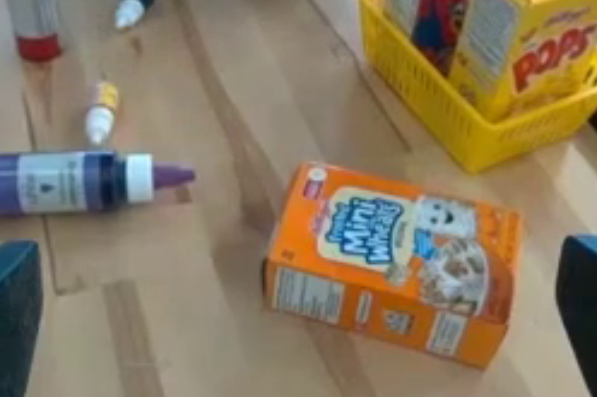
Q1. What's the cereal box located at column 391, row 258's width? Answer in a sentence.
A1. The width of the cereal box located at column 391, row 258 is 8.0 centimeters.

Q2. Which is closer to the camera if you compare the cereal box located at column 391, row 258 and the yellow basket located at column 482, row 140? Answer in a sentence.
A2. Measured from the camera, the closer of the cereal box located at column 391, row 258 and the yellow basket located at column 482, row 140 is the cereal box.

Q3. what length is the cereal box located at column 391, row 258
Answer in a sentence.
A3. The true length of the cereal box located at column 391, row 258, not its pixel size, is 11.8 centimeters.

